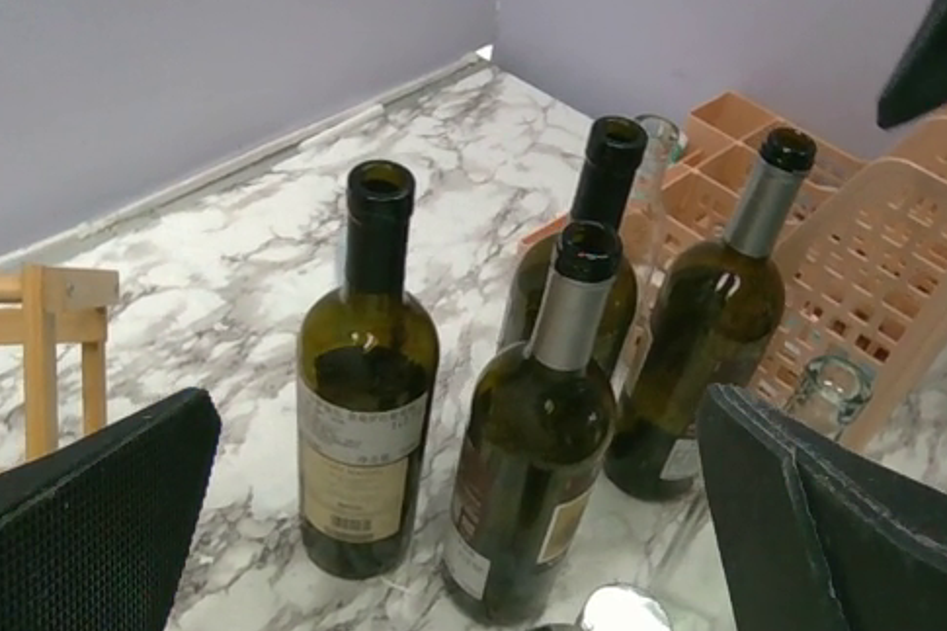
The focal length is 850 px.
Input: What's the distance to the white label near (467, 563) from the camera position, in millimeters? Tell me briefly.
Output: Its depth is about 492 mm.
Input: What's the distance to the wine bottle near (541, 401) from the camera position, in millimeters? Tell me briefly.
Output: Its depth is about 400 mm.
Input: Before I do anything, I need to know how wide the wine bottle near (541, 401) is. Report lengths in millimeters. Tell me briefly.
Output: I'd say 69 mm.
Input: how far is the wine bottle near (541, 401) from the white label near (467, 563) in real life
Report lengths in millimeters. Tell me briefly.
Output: Around 145 mm.
